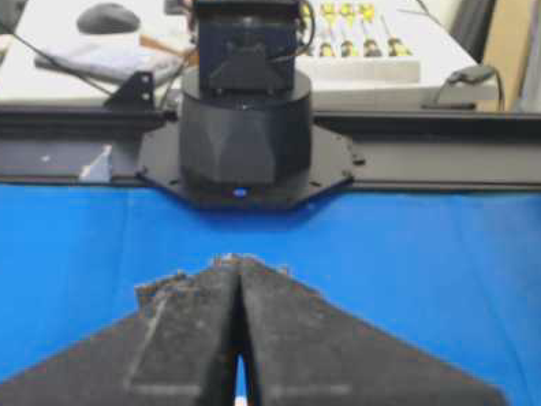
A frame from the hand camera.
Which of the two, the spot at (x=399, y=242) or the spot at (x=518, y=386), is further from the camera?
Answer:
spot at (x=399, y=242)
For the spot at (x=305, y=78) and the spot at (x=36, y=398), which is farther from the camera?
Answer:
spot at (x=305, y=78)
The cluttered desk at (x=217, y=26) is how far from the camera in inches?
Answer:
30.0
which of the spot at (x=29, y=148) and the spot at (x=82, y=220) does the camera see from farther away
Answer:
spot at (x=29, y=148)
